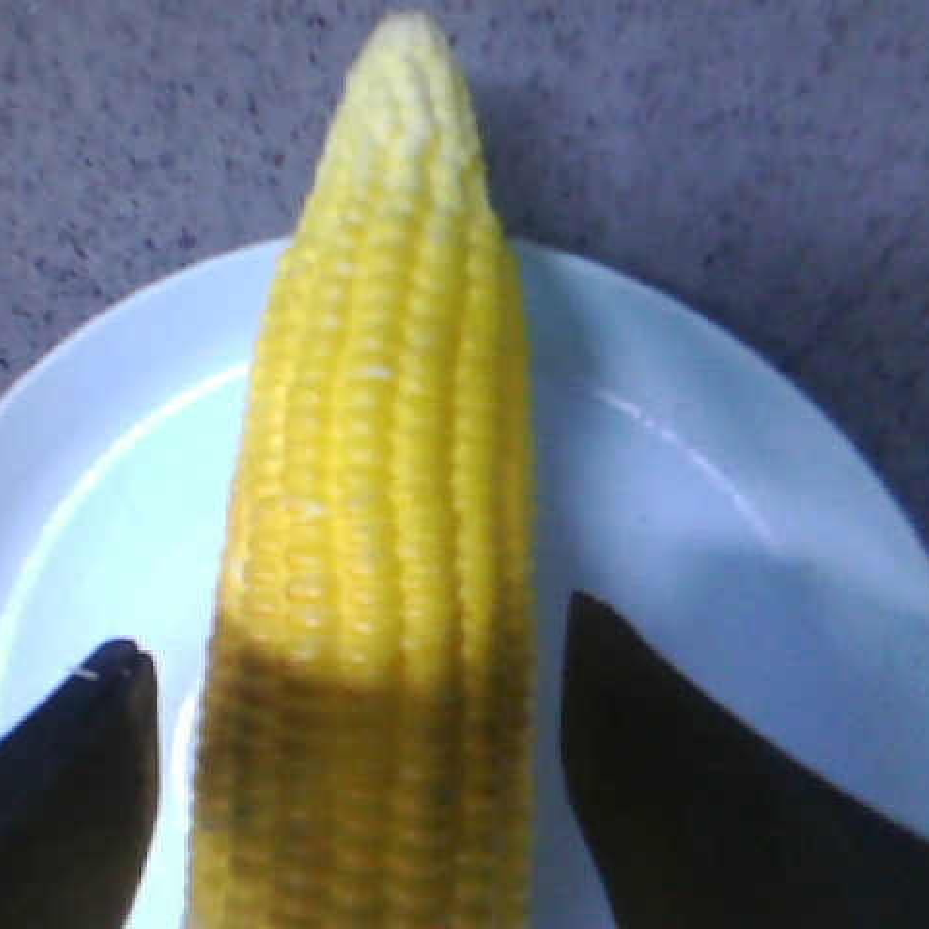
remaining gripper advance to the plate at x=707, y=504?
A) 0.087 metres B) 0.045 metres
B
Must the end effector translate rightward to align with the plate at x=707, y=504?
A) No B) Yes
B
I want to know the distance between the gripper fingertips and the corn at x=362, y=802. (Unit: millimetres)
12 millimetres
